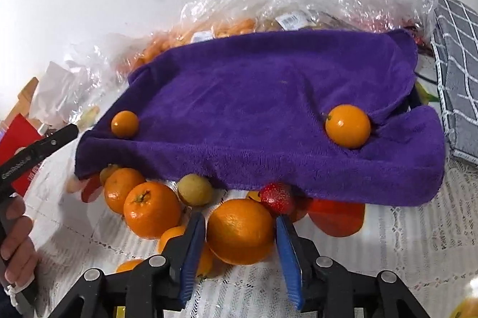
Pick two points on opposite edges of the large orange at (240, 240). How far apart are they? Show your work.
True size ≈ 3.6 cm
Opposite edges: (240, 198), (240, 265)
Size in the image = 265 - 198 = 67 px
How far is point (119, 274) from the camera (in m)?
0.07
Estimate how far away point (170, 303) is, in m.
0.07
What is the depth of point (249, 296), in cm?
11.4
